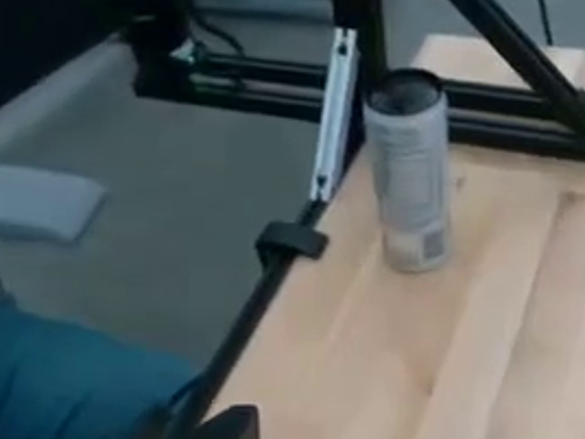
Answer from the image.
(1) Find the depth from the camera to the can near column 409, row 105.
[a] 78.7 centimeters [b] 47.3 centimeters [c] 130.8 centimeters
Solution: [b]
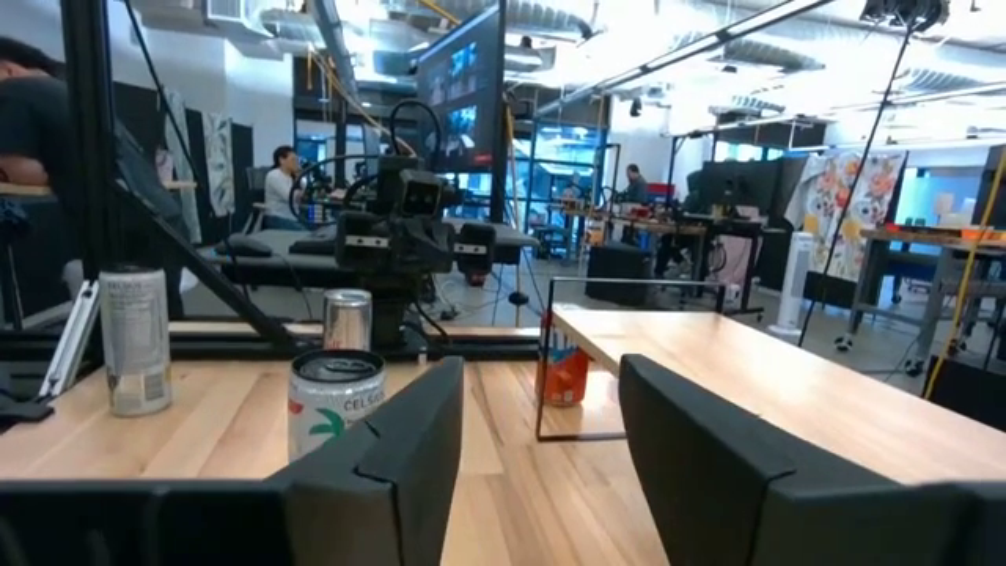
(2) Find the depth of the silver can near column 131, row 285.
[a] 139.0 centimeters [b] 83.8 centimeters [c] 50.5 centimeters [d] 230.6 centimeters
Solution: [c]
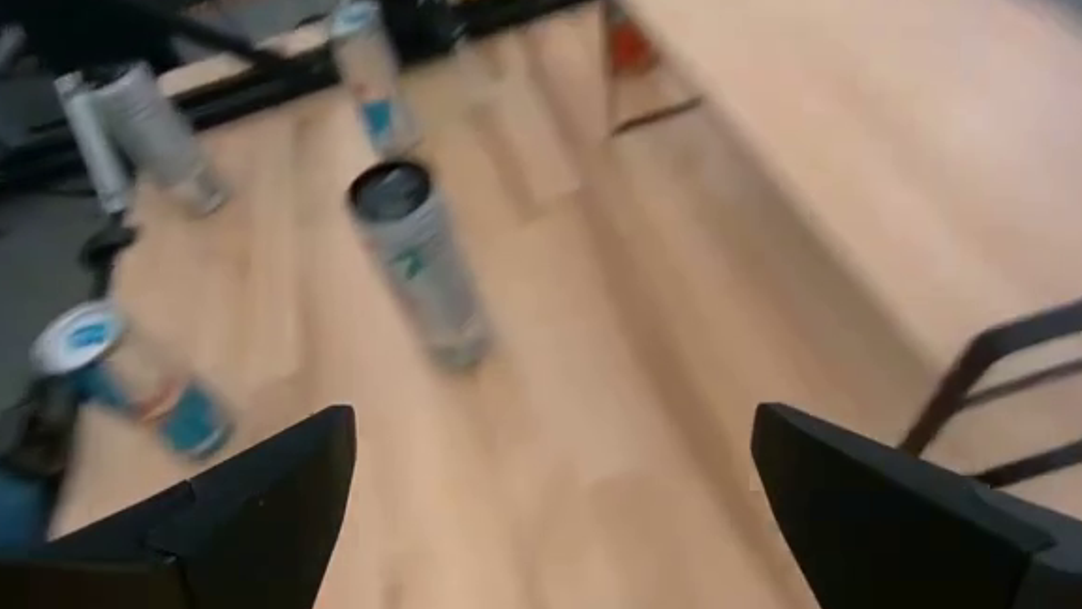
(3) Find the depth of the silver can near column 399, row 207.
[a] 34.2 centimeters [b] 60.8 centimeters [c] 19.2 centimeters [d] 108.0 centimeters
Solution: [a]
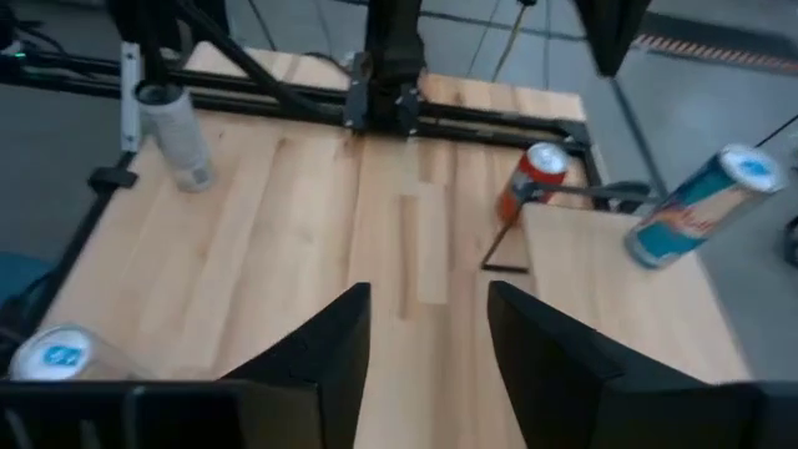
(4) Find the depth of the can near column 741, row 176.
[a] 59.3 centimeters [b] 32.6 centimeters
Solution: [b]
